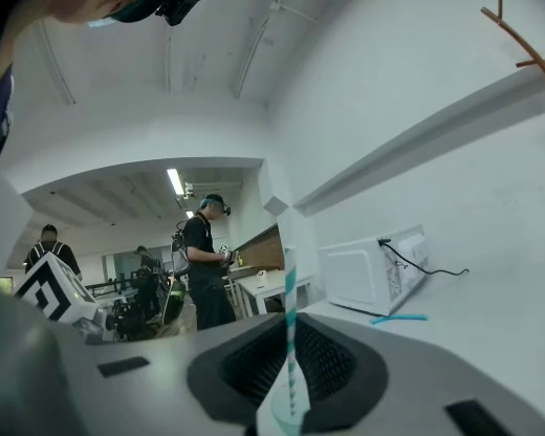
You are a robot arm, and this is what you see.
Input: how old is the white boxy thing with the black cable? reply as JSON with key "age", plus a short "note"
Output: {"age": null, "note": "can't tell its age from a photo"}
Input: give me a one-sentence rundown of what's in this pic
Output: A wide-angle view from a gripper over a grey surface in a white-walled room, with a striped straw in front, a white boxy appliance with a black cable to the right, and people in dark clothes in the background.
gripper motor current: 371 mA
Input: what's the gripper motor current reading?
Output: 371 mA
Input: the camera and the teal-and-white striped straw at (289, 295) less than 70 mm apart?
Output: No
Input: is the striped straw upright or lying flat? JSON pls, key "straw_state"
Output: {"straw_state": "upright"}
